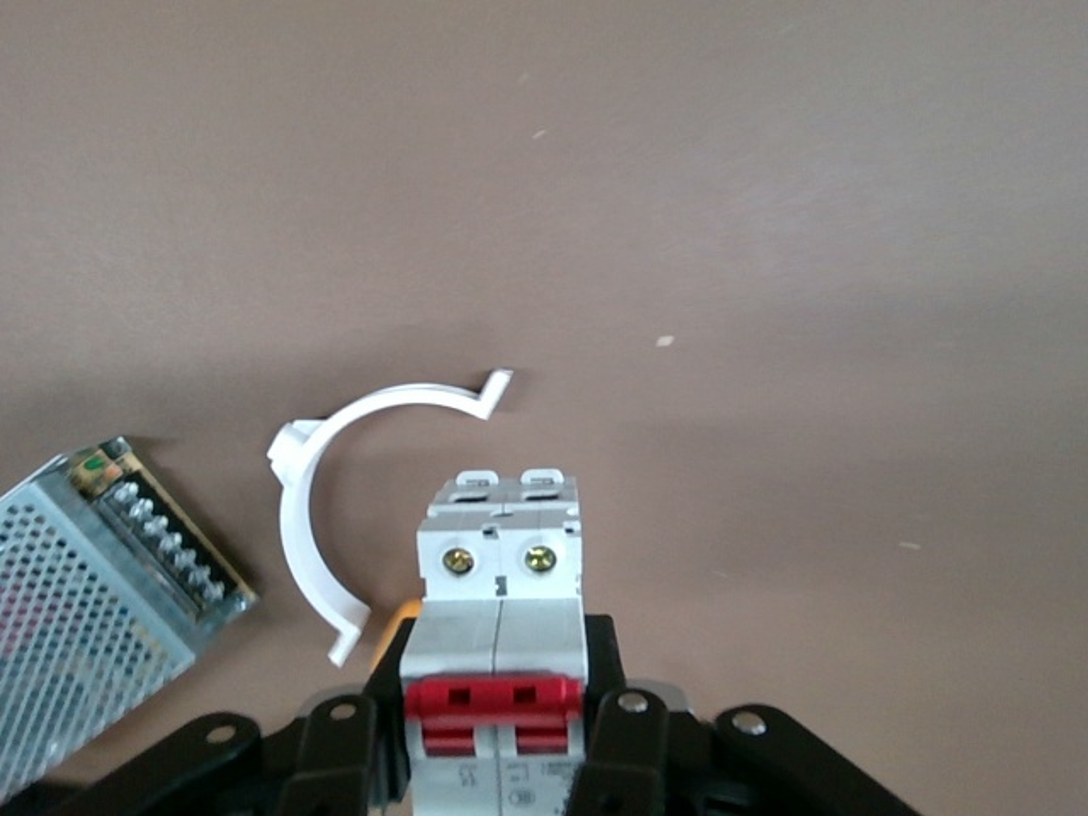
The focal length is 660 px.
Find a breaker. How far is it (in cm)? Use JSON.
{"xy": [493, 663], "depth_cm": 12.5}
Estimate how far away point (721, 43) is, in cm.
27.6
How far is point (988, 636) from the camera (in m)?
0.327
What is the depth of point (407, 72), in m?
0.273
